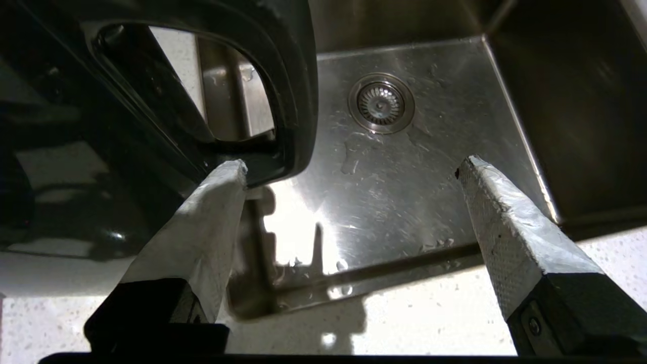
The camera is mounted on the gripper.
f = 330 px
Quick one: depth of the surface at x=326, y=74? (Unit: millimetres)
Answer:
561 mm
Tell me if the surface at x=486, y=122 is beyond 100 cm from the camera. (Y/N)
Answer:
N
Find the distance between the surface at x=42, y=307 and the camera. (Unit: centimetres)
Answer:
24.1 cm
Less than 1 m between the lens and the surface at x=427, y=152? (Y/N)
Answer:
Y
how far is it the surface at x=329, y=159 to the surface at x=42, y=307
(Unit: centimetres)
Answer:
39.0 cm
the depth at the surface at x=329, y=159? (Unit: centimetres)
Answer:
53.7 cm
